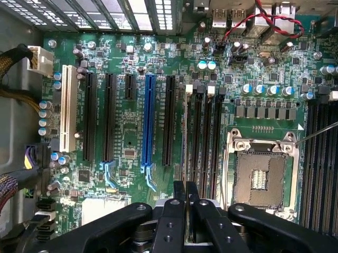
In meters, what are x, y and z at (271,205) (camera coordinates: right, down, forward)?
(0.106, 0.079, 0.212)

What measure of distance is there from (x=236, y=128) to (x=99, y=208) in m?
0.163

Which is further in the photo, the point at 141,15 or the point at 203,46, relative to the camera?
the point at 203,46

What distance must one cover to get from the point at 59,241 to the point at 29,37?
21.1cm

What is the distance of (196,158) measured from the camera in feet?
0.698

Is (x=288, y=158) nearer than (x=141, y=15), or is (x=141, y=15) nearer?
(x=141, y=15)

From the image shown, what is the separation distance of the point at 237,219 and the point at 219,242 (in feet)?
0.096

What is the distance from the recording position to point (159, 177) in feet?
0.714

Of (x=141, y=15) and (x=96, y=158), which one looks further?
(x=96, y=158)

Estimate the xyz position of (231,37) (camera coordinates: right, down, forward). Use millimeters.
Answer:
(64, -93, 208)

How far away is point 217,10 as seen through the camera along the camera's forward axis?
0.192 meters

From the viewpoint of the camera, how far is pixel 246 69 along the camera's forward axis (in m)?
0.210

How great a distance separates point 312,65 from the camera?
208 millimetres

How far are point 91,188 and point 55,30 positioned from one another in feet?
0.557

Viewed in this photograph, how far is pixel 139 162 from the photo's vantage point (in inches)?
8.58

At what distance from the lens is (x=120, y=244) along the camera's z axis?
3.66 inches

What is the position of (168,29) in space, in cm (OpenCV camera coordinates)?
(0.0, -9.5, 19.7)

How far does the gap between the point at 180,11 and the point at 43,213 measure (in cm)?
23.7

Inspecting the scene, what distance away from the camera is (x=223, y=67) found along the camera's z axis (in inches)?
8.30

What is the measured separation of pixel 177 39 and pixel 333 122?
0.178 metres

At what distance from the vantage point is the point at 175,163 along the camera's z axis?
0.216 meters
